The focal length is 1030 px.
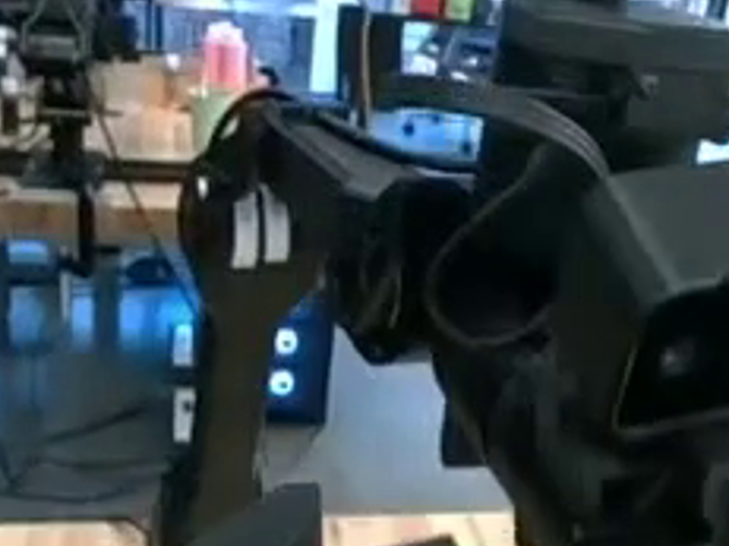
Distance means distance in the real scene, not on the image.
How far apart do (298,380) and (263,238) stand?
2.211m

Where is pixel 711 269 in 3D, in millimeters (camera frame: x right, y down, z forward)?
(63, -1, 182)

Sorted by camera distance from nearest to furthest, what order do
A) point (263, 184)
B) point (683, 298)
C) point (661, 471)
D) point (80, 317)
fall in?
1. point (683, 298)
2. point (661, 471)
3. point (263, 184)
4. point (80, 317)

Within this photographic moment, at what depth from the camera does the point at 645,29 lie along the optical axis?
0.799 feet

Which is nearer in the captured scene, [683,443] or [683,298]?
[683,298]

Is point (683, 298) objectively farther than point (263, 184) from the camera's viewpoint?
No

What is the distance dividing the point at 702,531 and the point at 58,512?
2.226 meters

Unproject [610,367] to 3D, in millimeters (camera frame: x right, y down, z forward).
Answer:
(48, 18, 194)

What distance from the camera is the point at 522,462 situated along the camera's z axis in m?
0.239

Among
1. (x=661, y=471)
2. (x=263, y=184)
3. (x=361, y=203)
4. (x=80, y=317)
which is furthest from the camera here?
(x=80, y=317)

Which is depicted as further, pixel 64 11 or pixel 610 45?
pixel 64 11

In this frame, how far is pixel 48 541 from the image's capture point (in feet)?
2.922

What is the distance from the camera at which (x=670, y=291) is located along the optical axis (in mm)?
180

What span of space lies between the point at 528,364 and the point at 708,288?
74mm

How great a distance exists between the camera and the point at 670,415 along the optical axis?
204mm

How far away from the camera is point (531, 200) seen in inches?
10.10

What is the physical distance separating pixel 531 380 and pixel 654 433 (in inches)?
1.58

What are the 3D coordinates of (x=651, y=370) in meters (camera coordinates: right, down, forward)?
(0.056, 0.019, 0.193)

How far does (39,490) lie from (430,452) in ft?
3.199

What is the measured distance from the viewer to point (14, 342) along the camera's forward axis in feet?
9.733

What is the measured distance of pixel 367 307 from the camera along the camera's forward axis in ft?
1.053

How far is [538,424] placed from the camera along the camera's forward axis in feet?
0.748

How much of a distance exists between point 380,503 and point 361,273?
2.201 metres
